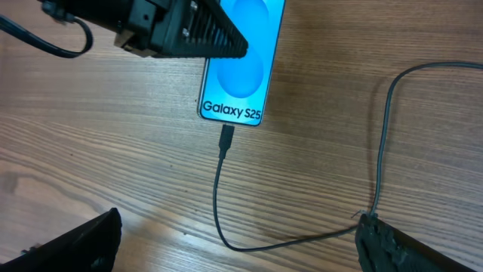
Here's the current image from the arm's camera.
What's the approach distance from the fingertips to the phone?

Around 16.7 cm

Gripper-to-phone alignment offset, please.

Left: 0.6 cm, up: 0.7 cm

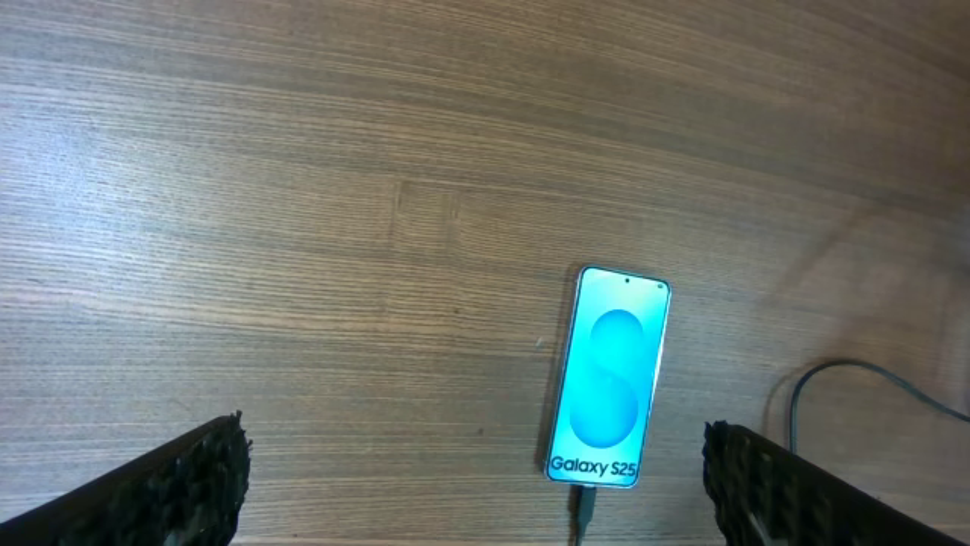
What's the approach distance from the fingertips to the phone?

Around 20.9 cm

